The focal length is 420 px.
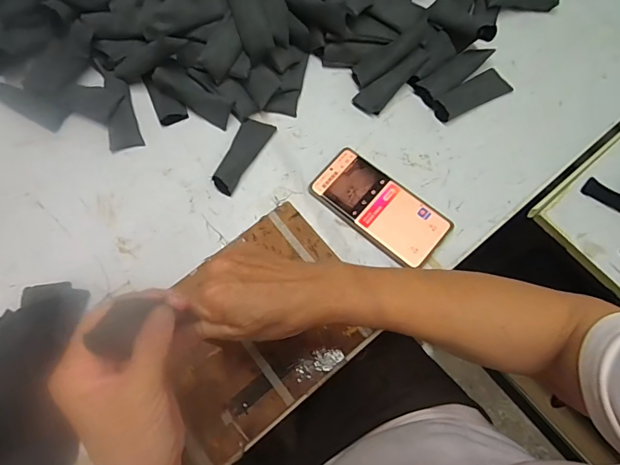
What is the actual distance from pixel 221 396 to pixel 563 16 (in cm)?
65.4

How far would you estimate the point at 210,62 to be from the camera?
0.500 meters

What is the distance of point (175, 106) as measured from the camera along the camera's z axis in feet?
1.762

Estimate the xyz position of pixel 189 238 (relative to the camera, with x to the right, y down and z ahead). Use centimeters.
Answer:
(-14.0, 0.7, 48.8)

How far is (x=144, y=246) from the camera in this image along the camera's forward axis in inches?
19.20

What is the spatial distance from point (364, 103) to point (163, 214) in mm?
287

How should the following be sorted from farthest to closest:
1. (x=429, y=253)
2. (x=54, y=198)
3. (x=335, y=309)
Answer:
(x=54, y=198), (x=429, y=253), (x=335, y=309)

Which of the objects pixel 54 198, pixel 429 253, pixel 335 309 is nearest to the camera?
pixel 335 309

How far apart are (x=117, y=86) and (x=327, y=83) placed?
275mm

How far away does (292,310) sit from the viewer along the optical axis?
289 mm

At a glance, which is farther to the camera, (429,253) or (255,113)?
(255,113)

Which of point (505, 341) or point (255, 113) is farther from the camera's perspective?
point (255, 113)

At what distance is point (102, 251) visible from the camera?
487mm

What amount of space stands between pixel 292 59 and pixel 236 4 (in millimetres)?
92

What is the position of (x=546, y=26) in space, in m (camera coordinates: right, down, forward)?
(0.325, -0.282, 0.575)

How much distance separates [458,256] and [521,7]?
37.2 cm

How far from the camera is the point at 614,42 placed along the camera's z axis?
0.566 meters

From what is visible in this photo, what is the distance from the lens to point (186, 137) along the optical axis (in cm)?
53.9

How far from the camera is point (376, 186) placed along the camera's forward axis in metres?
0.492

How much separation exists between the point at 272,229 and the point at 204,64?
21.4 centimetres

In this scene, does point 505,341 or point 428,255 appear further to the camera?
point 428,255

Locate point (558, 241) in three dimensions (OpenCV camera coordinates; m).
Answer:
(0.288, 0.010, 0.485)

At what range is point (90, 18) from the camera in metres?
0.544
